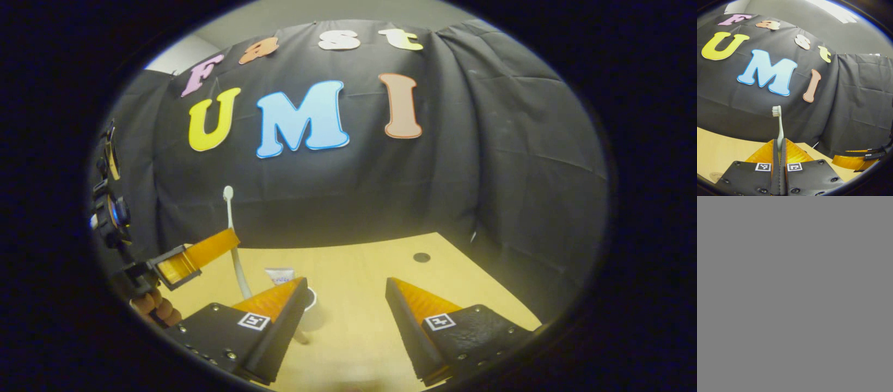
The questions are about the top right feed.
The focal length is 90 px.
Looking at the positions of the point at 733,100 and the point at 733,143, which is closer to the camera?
the point at 733,143

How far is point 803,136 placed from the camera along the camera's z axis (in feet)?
2.912

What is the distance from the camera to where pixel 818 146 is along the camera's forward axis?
961 mm

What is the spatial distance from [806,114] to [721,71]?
862 millimetres

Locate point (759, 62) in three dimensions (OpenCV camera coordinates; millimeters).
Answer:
(-253, -307, 556)

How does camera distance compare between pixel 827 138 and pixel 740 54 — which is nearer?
pixel 740 54

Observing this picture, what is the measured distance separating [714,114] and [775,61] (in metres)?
0.652

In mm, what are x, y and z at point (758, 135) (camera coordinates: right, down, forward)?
(-285, 342, 594)

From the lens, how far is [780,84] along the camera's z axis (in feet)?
2.217

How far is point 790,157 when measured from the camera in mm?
72

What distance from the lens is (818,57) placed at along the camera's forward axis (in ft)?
2.932

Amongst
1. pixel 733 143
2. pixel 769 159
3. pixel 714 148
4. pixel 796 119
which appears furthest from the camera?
pixel 796 119

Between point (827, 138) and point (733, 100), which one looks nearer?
point (733, 100)

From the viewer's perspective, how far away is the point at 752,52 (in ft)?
1.679

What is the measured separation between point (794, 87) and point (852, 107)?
744 mm

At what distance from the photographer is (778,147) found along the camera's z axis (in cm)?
10.0

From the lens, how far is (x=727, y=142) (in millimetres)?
317

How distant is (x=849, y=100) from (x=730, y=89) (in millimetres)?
1210

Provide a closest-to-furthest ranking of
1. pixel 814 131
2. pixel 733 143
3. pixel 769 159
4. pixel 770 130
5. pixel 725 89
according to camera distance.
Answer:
pixel 769 159 < pixel 733 143 < pixel 725 89 < pixel 770 130 < pixel 814 131

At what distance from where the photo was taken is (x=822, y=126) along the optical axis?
1058mm

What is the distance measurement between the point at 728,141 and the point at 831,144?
1043mm

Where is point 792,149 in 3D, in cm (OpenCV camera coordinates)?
(0.0, 7.3, 9.1)
